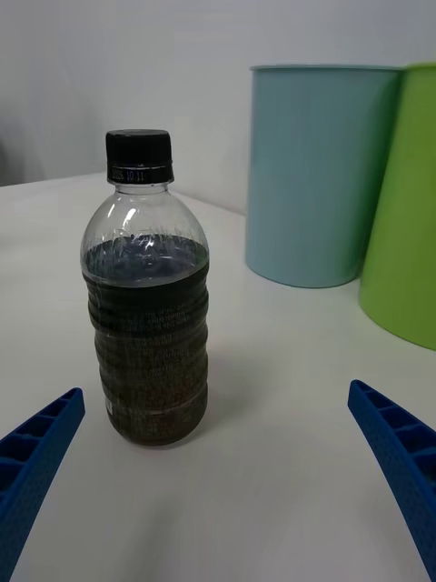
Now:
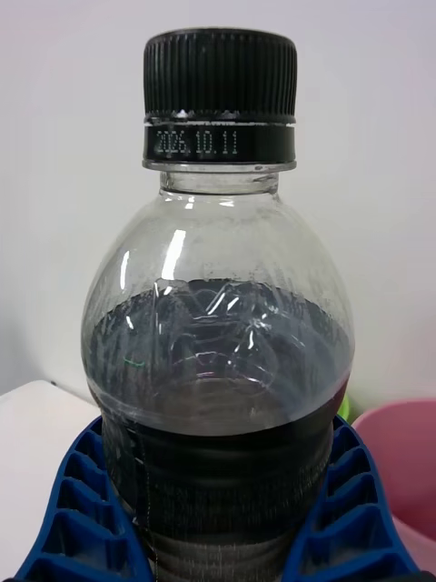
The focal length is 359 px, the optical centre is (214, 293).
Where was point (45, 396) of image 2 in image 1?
hidden
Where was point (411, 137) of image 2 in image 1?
out of view
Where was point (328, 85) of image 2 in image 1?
out of view
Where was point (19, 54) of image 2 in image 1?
out of view
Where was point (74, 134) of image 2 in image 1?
out of view
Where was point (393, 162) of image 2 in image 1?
out of view
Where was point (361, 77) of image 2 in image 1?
out of view
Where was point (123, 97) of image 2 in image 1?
out of view
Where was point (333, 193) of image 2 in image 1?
out of view
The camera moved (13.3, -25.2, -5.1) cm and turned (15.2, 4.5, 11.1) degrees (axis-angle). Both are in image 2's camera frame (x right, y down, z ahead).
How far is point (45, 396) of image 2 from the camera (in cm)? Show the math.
Same point in image 1: hidden, so can't triangulate
Estimated depth: about 91.7 cm
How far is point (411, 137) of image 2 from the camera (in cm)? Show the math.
Same point in image 1: out of view, so can't triangulate
Estimated depth: about 29.9 cm
